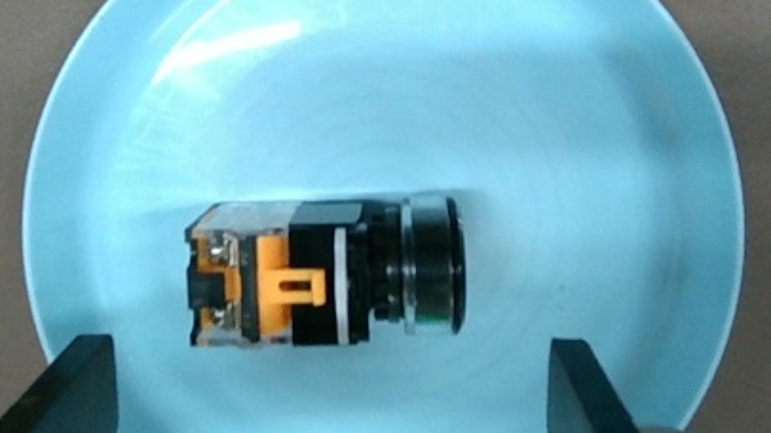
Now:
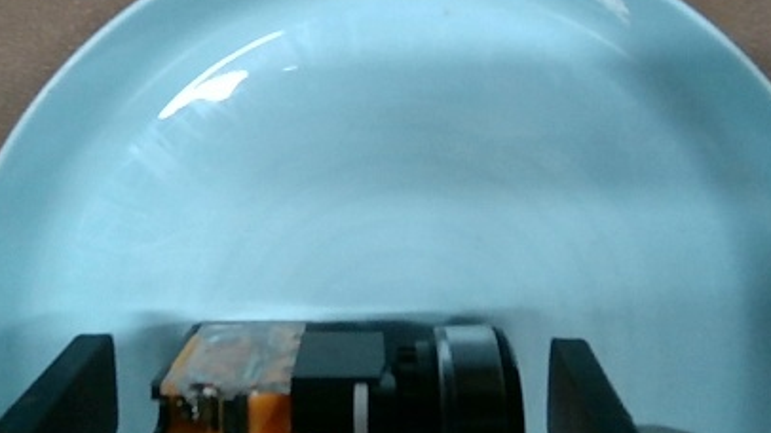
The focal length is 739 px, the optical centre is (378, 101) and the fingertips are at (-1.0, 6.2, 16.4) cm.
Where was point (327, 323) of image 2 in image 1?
[318, 201]
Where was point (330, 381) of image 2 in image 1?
[317, 226]
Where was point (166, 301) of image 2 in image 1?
[192, 187]
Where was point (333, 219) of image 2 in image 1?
[321, 119]
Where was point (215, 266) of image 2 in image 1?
[229, 159]
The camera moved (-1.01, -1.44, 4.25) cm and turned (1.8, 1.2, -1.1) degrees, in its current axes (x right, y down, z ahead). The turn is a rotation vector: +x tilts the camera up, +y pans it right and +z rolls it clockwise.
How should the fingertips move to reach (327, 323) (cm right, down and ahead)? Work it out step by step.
Match in image 1: (318, 201)
Lens distortion: small
With the camera's turn undone = (318, 201) rotated by (-1.8, -1.2, 1.1) degrees = (300, 224)
Parallax in y = 224 - 323 = -99 px
Pixels from centre = 224 - 101 = 123 px
Depth = (focal length × move down - pixels from centre × move ahead) / parallax = (739 × (-1.44) - 123 × 4.25) / (-99) = (-1064.16 - 522.75) / (-99) = -1586.91 / (-99) = 16.0 cm
Right of the camera = (x - centre x) × depth / focal length = (327 - 378) × 16.0 / 739 = -1.1 cm
Down from the camera = (y - centre y) × depth / focal length = (323 - 101) × 16.0 / 739 = 4.8 cm
From the fingertips = (right, down, depth) - fingertips = (-1.1, 4.8, 16.0) - (-1.0, 6.2, 16.4) = (-0.1, -1.4, -0.4) cm
Is that point where the fingertips would close? maybe
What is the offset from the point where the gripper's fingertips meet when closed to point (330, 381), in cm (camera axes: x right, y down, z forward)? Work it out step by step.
Match in image 1: (317, 226)
Lens distortion: small
With the camera's turn undone = (317, 226) rotated by (-1.8, -1.2, 1.1) degrees = (298, 249)
Parallax in y = 249 - 381 = -132 px
Pixels from centre = 249 - 101 = 148 px
Depth = (focal length × move down - pixels from centre × move ahead) / parallax = (739 × (-1.44) - 148 × 4.25) / (-132) = (-1064.16 - 629) / (-132) = -1693.16 / (-132) = 12.8 cm
Right of the camera = (x - centre x) × depth / focal length = (330 - 378) × 12.8 / 739 = -0.8 cm
Down from the camera = (y - centre y) × depth / focal length = (381 - 101) × 12.8 / 739 = 4.8 cm
From the fingertips = (right, down, depth) - fingertips = (-0.8, 4.8, 12.8) - (-1.0, 6.2, 16.4) = (0.2, -1.4, -3.6) cm
Is that point where the fingertips would close? maybe
